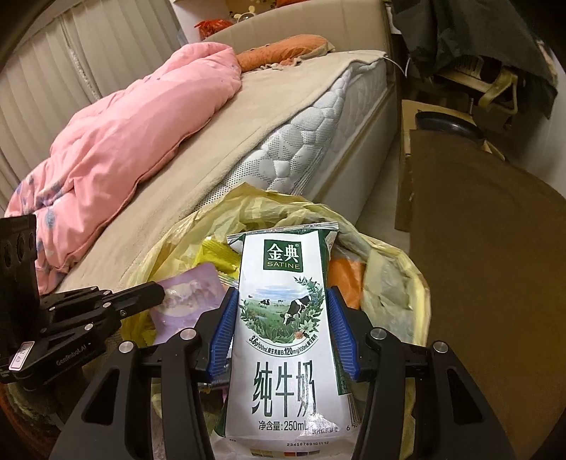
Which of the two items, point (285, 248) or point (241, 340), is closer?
point (241, 340)

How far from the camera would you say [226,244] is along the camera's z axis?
0.169 m

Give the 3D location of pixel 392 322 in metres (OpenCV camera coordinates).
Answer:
(0.059, 0.045, 0.100)

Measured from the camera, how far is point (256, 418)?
0.076 meters

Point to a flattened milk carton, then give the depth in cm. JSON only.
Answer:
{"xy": [283, 339], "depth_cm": 10.4}

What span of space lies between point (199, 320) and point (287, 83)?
55.2 cm

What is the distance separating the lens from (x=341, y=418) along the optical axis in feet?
0.249

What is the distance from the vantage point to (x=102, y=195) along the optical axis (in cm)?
23.7

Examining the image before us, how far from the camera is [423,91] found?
0.889 metres

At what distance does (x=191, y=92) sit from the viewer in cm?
31.2

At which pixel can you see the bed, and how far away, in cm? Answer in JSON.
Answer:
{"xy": [198, 166], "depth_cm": 26.8}

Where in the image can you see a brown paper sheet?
(487,247)

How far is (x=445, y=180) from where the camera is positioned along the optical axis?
0.152m

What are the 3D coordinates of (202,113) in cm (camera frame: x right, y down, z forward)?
(-15.5, -23.8, 34.9)

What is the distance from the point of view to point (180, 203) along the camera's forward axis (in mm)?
225

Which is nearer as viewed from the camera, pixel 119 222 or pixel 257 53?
pixel 119 222

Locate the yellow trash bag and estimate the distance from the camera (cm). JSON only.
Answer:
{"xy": [385, 283], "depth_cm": 12.3}

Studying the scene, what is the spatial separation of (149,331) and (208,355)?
0.421ft

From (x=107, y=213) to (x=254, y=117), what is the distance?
286mm

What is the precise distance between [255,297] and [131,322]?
123 millimetres

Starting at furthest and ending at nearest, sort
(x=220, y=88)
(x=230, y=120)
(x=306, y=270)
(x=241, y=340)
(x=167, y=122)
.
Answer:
(x=220, y=88) → (x=230, y=120) → (x=167, y=122) → (x=306, y=270) → (x=241, y=340)
